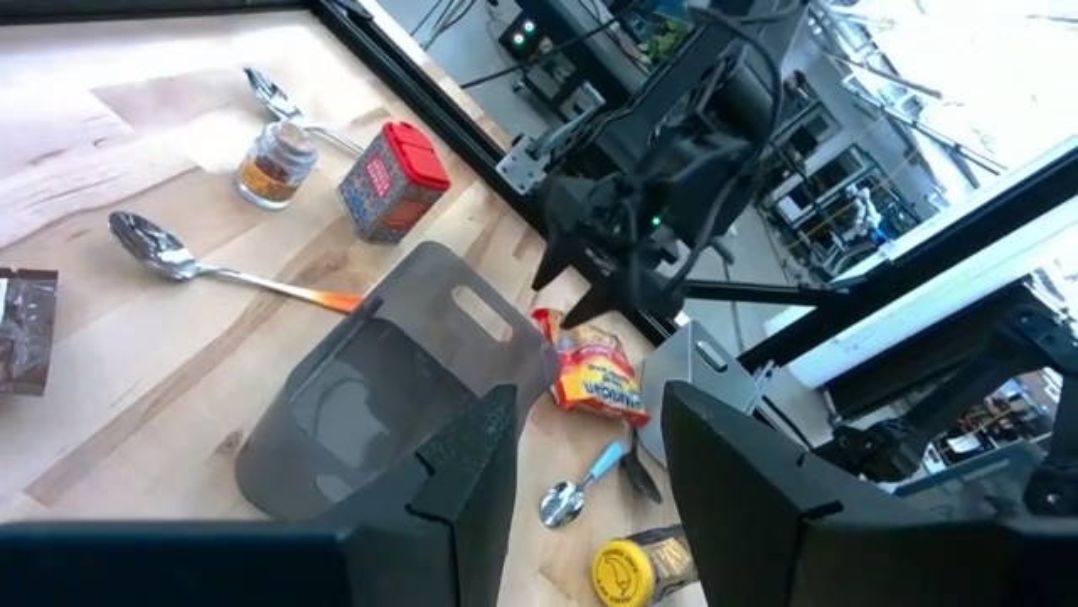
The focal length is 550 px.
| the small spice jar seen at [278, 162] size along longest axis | 6.4 cm |
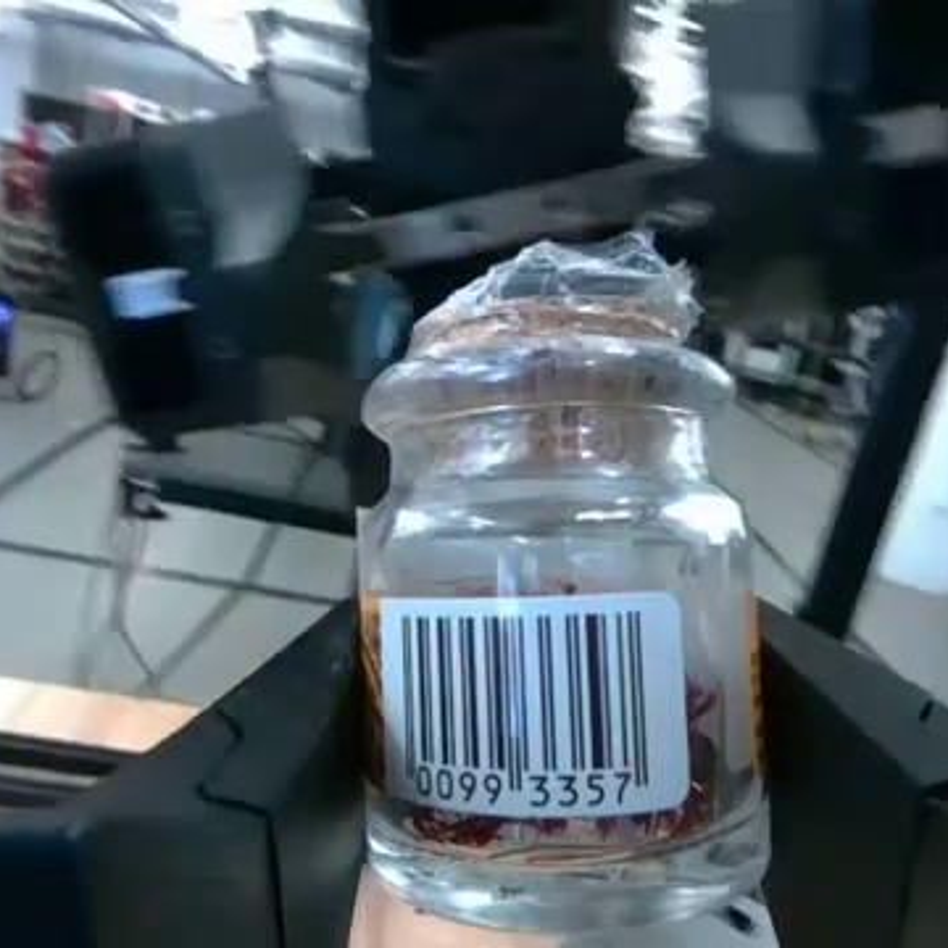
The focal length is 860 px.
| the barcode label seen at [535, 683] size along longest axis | 2.7 cm |
